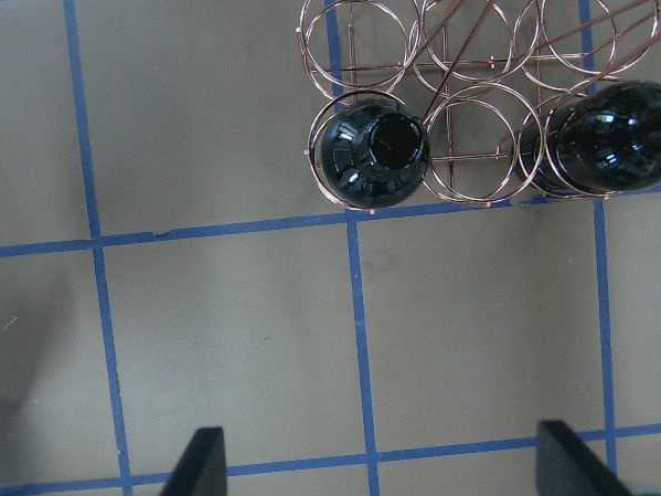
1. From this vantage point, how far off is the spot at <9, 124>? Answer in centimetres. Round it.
49 centimetres
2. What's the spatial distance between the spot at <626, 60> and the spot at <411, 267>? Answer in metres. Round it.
0.28 metres
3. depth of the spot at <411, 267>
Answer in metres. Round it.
0.49 metres
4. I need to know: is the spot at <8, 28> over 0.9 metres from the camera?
no
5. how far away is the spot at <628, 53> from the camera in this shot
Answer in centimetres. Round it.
47 centimetres
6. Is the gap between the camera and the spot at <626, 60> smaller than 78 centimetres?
yes
